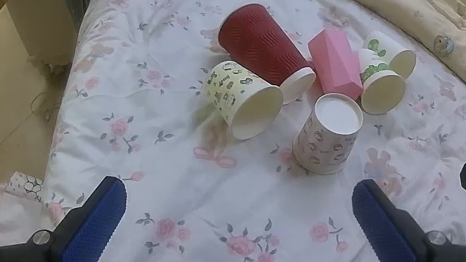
[request] In standard pixel coordinates, does the pink faceted cup at (335,64) have a smaller x-coordinate than the red ribbed cup at (265,51)?
[reply] no
[request] If a person looks straight into the lens, is the pink faceted cup at (335,64) on their left side relative to the red ribbed cup at (265,51)?
[reply] yes
[request] After turning the printed photo 360 degrees, which side of the white cartoon-print cup at (326,140) is the yellow-print cup at (241,99) on, right or left?
[reply] left
[request] Does a push to the right in the image carry the yellow-print cup at (241,99) away from or toward the white cartoon-print cup at (326,140)?
[reply] toward
